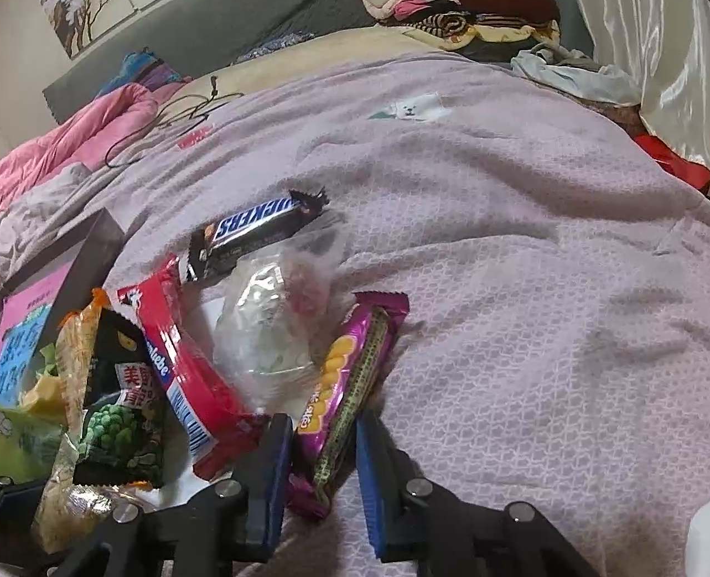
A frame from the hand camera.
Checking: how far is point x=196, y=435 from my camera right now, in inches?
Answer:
4.0 in
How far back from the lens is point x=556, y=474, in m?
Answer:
0.078 m
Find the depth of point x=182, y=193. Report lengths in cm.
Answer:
27.2 cm
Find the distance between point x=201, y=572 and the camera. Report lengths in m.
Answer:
0.042 m
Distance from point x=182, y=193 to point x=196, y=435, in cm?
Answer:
24.2 cm
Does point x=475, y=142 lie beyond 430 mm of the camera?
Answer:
no
